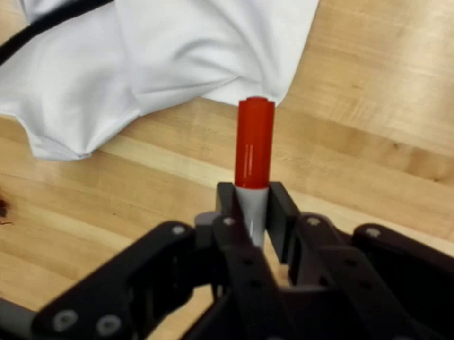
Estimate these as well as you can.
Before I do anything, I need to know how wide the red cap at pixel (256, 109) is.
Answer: Around 0.015 m
